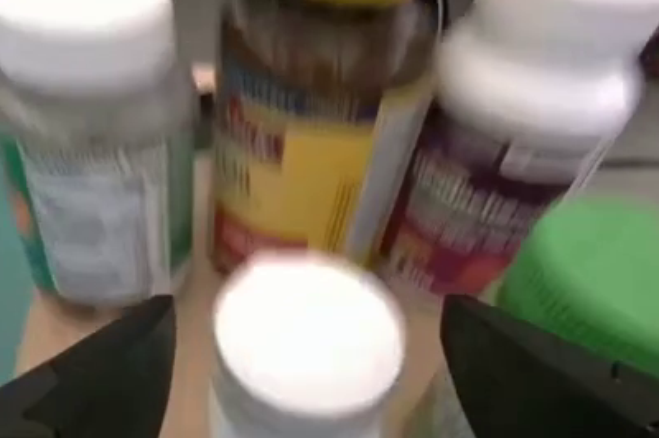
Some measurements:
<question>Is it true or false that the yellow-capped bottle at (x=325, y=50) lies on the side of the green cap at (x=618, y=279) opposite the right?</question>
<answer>True</answer>
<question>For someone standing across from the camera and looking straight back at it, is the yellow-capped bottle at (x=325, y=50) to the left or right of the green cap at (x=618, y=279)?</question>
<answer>Right</answer>
